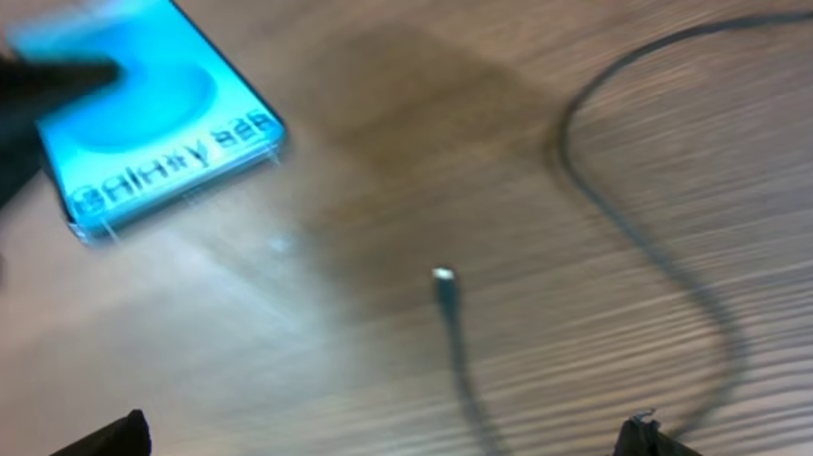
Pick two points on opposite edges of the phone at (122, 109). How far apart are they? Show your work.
Actual span ~ 6.6 cm
Edge pixels: (44, 139), (233, 68)
Span in pixels = sqrt((233 - 44)**2 + (139 - 68)**2) = 202 px
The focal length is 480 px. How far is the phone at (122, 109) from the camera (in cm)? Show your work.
Distance = focal length * actual span / span in pixels = 480 * 6.6 / 202 = 15.7 cm
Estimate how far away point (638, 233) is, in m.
0.30
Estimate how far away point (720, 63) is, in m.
0.28
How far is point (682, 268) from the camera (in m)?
0.29
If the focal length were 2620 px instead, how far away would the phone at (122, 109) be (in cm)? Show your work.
Distance = focal length * actual span / span in pixels = 2620 * 6.6 / 202 = 85.6 cm
